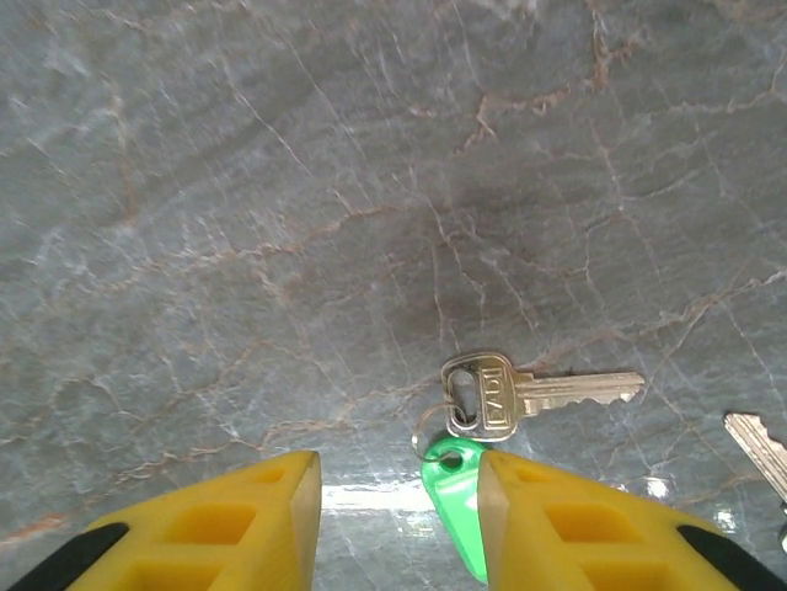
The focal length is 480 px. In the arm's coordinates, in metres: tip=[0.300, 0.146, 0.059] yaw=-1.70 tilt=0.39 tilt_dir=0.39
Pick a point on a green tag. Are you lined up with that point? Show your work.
Green tag: pixel (458, 502)
Going straight down, the gripper lands at: (431, 395)
Error right in the image ≈ 0.008 m
Error up in the image ≈ -0.030 m
Image right, in the arm's axes = (cos(yaw), sin(yaw)) = (cos(-1.70), sin(-1.70)) = (-0.129, -0.992)
Image up, in the arm's axes = (-sin(yaw), cos(yaw)) = (0.992, -0.129)
Move = error right · image right + error up · image up = 0.008 · (-0.129, -0.992) + (-0.030) · (0.992, -0.129) = (-0.031, -0.004) m
Goal = tip + move = (0.300, 0.146) + (-0.031, -0.004) = (0.269, 0.142) m
Length of the move = √((-0.031)² + (-0.004)²) = 0.031 m
Lined up (within 0.02 m)? 0.031 ≥ 0.02, so no
